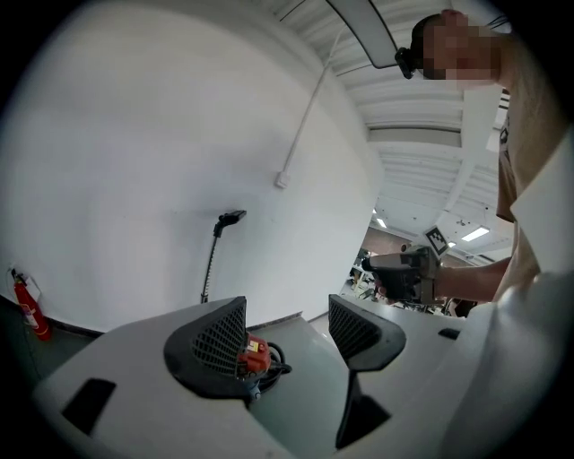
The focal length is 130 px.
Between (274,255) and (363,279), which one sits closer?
(274,255)

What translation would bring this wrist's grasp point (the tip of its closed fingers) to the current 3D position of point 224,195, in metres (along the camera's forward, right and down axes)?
(0.570, -0.352, -0.236)

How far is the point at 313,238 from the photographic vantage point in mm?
1261

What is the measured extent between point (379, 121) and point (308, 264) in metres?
1.923

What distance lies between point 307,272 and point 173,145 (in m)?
1.419

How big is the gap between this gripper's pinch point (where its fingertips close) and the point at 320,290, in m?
1.782

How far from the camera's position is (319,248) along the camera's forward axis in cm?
137.3

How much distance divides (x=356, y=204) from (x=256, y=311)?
1.682m

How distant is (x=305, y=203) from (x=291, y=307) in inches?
44.22

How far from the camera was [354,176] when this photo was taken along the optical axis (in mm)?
1453

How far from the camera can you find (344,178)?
133.3cm

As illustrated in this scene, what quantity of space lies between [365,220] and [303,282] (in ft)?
4.753

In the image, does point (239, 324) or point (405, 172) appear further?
point (405, 172)

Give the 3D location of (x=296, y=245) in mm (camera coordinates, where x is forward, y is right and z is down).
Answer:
(1137, 68, 133)

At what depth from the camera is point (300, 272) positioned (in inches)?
50.60

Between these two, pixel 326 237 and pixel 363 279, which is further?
pixel 363 279

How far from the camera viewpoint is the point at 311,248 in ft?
4.227

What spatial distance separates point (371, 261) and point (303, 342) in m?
1.447

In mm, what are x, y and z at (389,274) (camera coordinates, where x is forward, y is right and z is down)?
(232, 208, 93)

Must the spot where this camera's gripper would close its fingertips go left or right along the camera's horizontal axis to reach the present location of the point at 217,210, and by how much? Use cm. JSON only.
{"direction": "left", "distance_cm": 38.9}

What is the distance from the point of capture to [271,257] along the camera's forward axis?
1000 millimetres

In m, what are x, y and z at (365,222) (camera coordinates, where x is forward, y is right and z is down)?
(2.042, 1.263, -0.111)

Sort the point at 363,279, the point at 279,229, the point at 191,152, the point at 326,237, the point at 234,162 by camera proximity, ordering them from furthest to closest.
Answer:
the point at 363,279, the point at 326,237, the point at 279,229, the point at 234,162, the point at 191,152

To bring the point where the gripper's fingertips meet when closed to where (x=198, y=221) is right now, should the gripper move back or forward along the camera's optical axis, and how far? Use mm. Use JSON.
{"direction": "forward", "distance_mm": 518}

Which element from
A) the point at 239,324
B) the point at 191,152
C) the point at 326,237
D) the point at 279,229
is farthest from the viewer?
the point at 326,237

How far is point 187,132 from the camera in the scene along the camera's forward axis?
18.45 inches

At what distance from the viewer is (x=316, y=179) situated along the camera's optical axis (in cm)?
107.0
